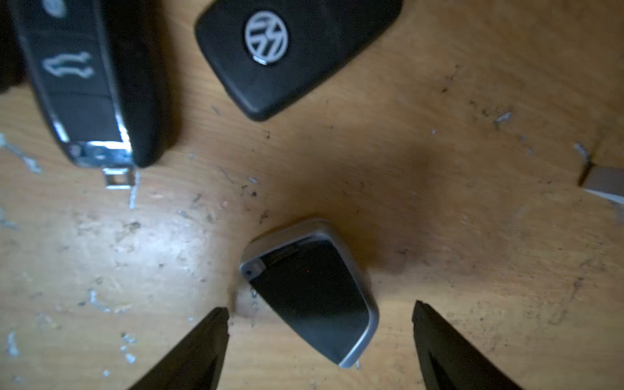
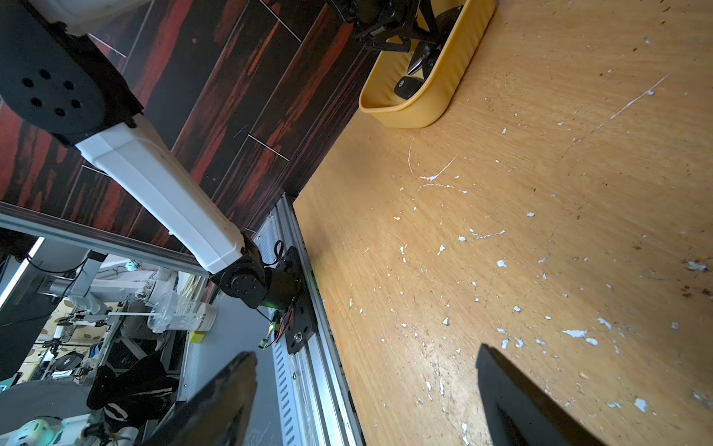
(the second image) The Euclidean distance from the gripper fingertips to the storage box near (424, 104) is 33.3 cm.
